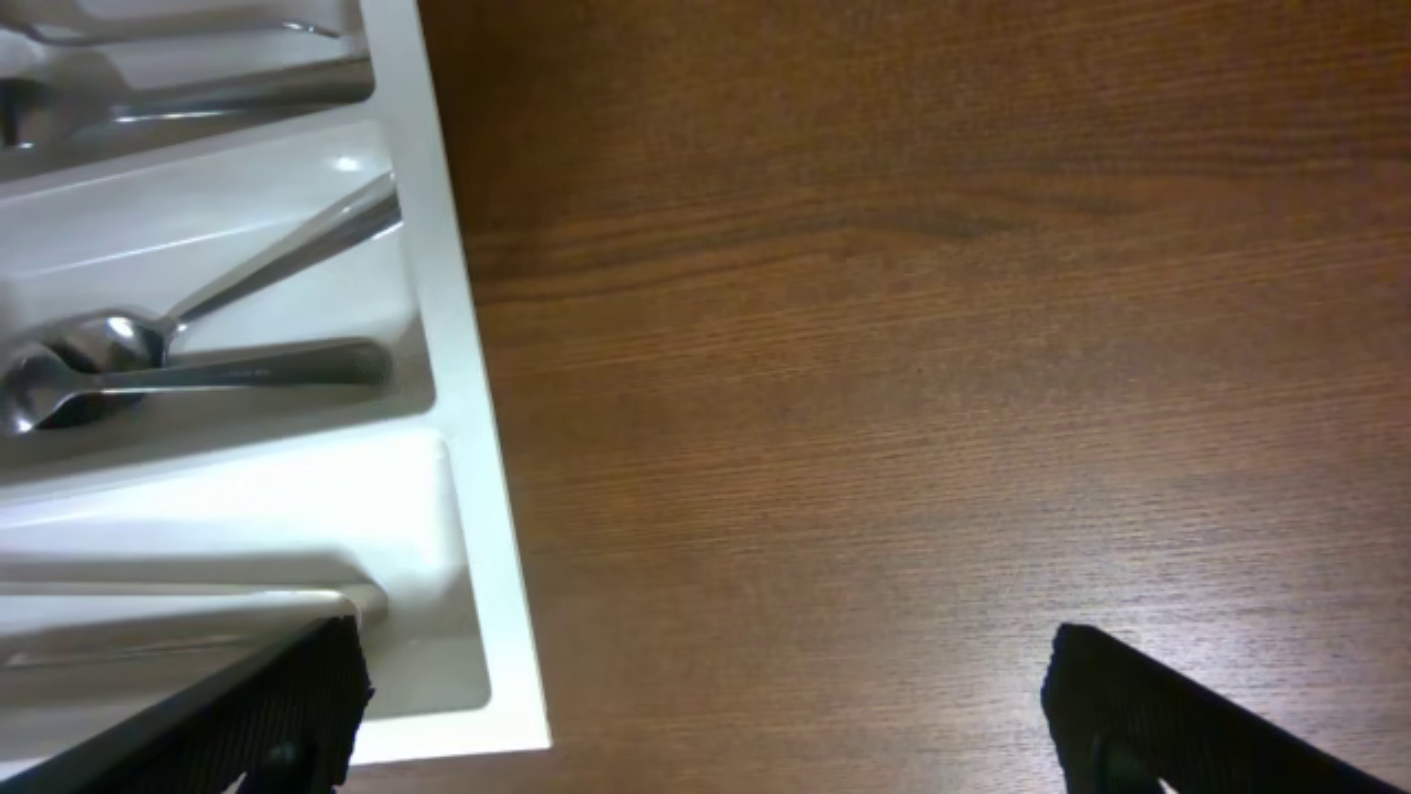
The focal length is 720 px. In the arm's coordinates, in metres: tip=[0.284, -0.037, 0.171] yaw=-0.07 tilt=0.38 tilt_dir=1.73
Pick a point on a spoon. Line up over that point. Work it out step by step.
Spoon: pixel (40, 382)
Going straight down, the gripper lands at: (743, 457)
Error right in the picture ~ -0.291 m
Error up in the picture ~ 0.025 m
Picture right, in the arm's axes = (cos(yaw), sin(yaw)) = (cos(-0.07), sin(-0.07)) = (0.998, -0.070)
Picture up, in the arm's axes = (-sin(yaw), cos(yaw)) = (0.070, 0.998)
Move = error right * picture right + error up * picture up = -0.291 * (0.998, -0.070) + 0.025 * (0.070, 0.998) = (-0.289, 0.045) m
Goal = tip + move = (0.284, -0.037) + (-0.289, 0.045) = (-0.005, 0.008) m
Distance to move = sqrt((-0.289)**2 + 0.045**2) = 0.292 m
Already lined up (within 0.02 m)? 0.292 >= 0.02, so no
